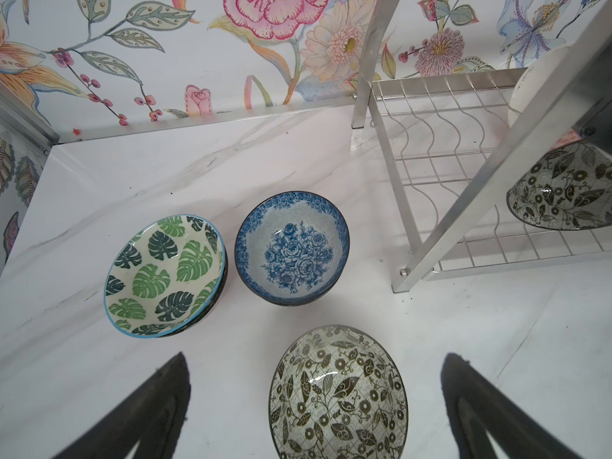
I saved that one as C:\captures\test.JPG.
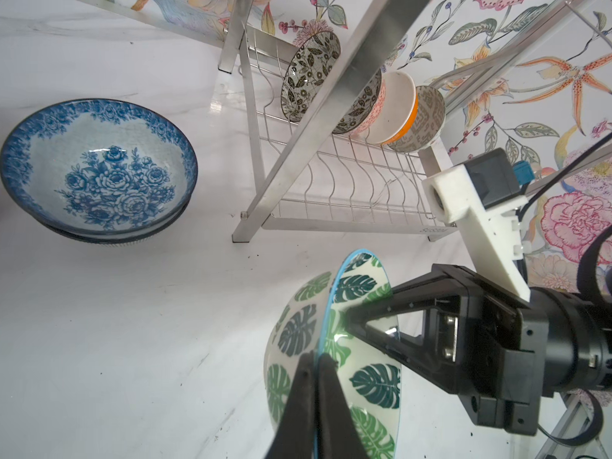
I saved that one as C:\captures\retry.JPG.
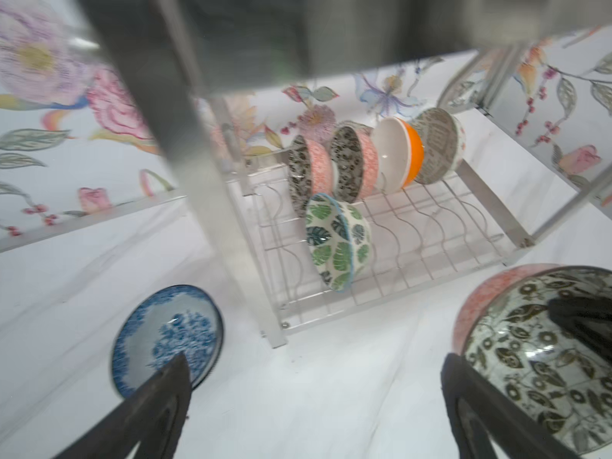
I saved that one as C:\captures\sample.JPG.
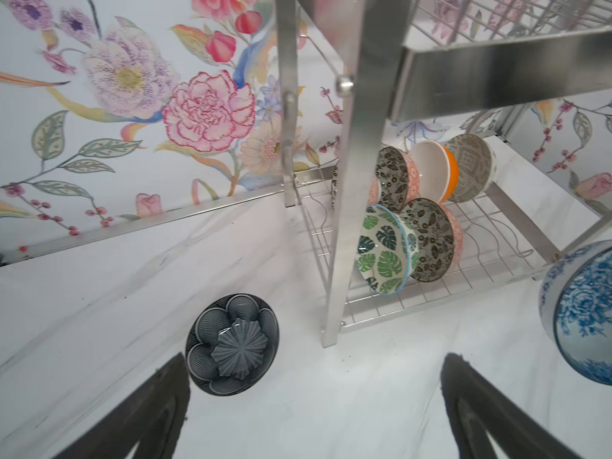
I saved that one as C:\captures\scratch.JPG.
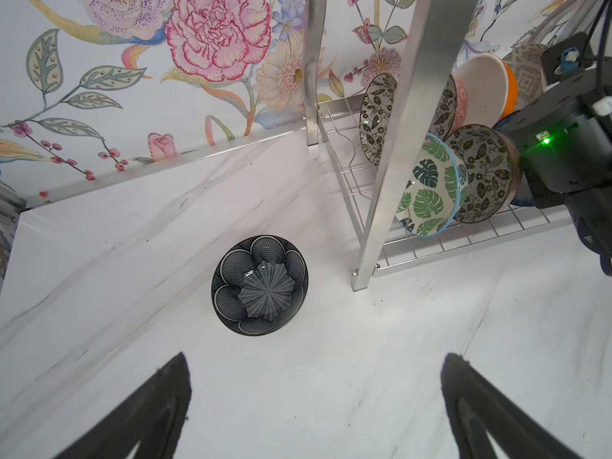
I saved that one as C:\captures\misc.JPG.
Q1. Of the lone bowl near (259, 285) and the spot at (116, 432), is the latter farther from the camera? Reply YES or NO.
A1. NO

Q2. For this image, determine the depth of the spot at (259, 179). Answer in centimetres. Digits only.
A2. 44.5

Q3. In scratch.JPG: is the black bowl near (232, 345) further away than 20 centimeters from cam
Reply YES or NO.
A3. YES

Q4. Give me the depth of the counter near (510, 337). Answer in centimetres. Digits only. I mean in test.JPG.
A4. 28.1

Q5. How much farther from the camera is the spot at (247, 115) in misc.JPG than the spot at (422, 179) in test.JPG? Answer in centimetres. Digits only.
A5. 11.7

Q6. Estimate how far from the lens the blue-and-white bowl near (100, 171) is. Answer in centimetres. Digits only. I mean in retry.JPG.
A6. 23.6

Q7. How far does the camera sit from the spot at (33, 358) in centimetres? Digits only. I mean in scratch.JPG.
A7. 37.4

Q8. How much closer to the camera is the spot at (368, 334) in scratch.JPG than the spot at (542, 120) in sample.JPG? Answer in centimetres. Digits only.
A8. 17.6

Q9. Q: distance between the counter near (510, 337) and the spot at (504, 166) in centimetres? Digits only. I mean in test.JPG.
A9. 24.9

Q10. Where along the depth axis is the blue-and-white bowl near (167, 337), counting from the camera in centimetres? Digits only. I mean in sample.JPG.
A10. 33.5

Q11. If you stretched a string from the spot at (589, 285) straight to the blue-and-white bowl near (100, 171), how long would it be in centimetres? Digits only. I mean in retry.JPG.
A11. 38.4

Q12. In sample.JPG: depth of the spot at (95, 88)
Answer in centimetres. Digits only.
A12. 37.7

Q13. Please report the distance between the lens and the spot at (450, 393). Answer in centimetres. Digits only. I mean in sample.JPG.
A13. 8.9

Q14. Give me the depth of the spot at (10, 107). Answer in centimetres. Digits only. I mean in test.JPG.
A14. 40.9

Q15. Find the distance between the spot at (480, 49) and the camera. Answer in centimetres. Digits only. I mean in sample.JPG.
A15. 9.6

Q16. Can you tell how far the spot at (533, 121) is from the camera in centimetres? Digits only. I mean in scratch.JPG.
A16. 64.0

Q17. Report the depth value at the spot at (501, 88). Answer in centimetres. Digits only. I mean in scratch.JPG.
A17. 11.5

